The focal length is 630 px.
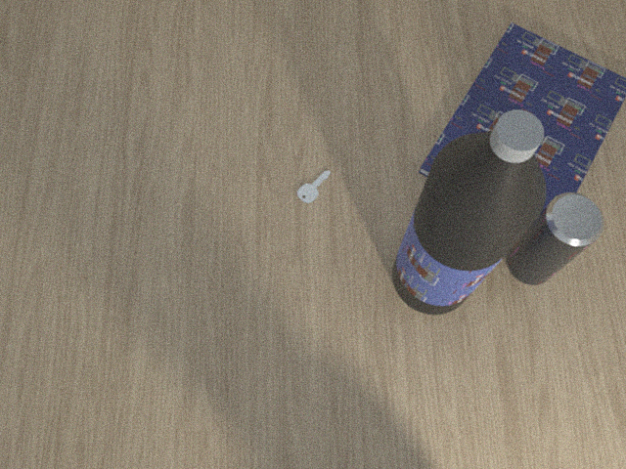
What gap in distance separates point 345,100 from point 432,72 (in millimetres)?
117

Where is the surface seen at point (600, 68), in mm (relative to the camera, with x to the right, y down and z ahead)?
(354, -204, 768)

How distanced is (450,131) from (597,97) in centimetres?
18.9

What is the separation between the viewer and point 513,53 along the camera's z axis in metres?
0.776

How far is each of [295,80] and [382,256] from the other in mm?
249

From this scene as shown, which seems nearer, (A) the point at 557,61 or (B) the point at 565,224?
(B) the point at 565,224

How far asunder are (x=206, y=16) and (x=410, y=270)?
1.454ft

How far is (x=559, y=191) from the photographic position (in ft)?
2.322

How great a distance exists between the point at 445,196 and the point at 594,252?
330mm

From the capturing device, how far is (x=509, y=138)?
1.290 ft

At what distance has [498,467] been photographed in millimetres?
615

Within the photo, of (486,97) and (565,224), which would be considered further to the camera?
(486,97)

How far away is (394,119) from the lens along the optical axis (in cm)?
75.6

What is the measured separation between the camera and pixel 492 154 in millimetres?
410

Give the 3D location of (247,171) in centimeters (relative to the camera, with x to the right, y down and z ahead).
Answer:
(-7.5, -7.3, 73.1)

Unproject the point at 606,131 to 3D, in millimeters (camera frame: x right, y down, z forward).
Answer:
(348, -122, 736)

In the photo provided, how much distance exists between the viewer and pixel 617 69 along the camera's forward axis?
783 millimetres

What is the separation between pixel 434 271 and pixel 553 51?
1.299 feet

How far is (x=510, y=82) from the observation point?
760mm

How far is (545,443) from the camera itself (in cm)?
62.3
